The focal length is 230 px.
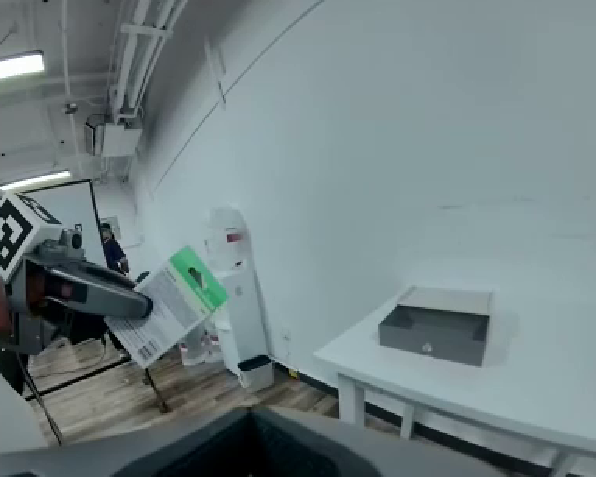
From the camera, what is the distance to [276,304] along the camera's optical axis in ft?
5.06

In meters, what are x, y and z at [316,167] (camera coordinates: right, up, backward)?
(0.095, 0.348, -1.189)

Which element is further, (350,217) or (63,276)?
(350,217)

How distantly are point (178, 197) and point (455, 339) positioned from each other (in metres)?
2.76

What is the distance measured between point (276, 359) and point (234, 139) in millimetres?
1648

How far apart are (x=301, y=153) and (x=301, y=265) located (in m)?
0.60

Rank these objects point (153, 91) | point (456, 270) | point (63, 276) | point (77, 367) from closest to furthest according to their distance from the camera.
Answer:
point (63, 276) → point (456, 270) → point (77, 367) → point (153, 91)

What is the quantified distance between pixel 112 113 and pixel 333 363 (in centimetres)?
341.0

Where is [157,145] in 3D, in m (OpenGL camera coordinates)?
(-1.763, 1.306, -2.760)

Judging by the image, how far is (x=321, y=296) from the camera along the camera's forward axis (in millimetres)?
1262

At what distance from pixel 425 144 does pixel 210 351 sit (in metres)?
2.13

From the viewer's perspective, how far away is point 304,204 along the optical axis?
1.28 meters

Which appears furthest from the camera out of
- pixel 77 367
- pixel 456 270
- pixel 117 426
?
pixel 77 367

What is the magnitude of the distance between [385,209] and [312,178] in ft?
1.34

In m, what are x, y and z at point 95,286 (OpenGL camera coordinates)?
(-0.178, -0.034, -0.158)

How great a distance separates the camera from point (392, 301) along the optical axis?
0.81 meters

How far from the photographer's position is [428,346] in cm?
44.1

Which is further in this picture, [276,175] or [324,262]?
[276,175]

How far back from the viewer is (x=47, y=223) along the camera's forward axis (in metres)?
0.15

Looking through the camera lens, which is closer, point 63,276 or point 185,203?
point 63,276

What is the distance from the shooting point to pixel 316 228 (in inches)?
48.80

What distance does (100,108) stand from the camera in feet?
7.52

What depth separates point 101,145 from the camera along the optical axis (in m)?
2.71
